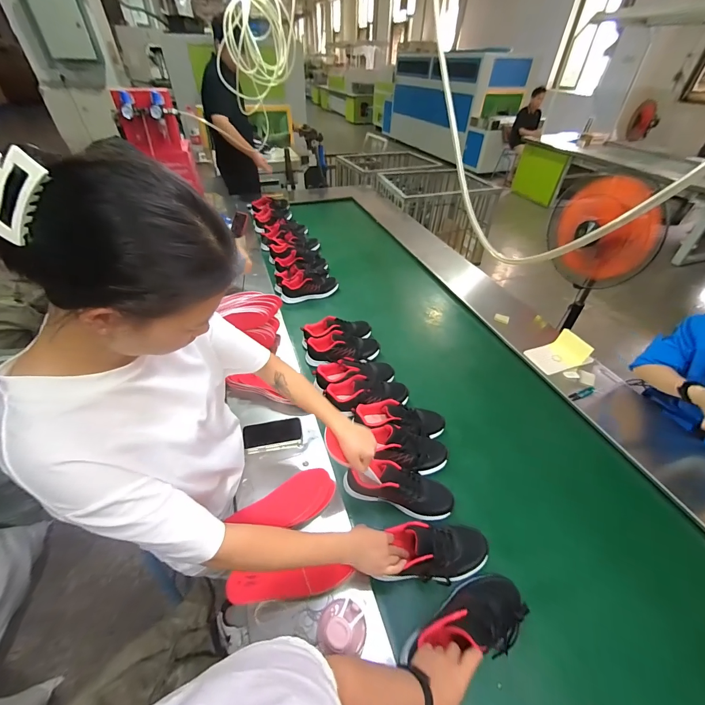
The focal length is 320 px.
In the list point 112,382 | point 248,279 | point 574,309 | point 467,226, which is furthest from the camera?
point 467,226

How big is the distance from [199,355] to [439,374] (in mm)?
919

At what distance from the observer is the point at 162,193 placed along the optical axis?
0.315 metres

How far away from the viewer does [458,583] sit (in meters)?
0.662

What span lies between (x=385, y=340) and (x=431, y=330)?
0.200 m

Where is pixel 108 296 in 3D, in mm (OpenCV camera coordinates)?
(-257, -59, 338)

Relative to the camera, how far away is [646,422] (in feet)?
3.400

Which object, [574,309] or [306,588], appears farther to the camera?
[574,309]

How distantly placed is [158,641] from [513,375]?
1412 millimetres

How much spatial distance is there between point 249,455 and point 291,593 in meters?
0.346

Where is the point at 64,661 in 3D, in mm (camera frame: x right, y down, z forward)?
(-898, 964, 1002)

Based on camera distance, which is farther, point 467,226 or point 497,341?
point 467,226

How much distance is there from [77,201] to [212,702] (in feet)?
1.332

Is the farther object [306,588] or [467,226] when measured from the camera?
[467,226]

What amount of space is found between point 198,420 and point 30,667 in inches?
47.75

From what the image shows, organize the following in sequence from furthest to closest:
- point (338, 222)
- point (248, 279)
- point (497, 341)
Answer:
1. point (338, 222)
2. point (248, 279)
3. point (497, 341)

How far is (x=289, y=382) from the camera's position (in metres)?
0.728

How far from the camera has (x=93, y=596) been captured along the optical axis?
1.134 meters

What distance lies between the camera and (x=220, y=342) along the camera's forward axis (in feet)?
2.188

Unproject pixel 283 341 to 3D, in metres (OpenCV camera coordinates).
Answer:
(-0.270, -0.041, 1.249)

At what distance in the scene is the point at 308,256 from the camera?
1560mm

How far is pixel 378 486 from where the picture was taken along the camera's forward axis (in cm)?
74.1

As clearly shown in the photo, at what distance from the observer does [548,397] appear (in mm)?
1088
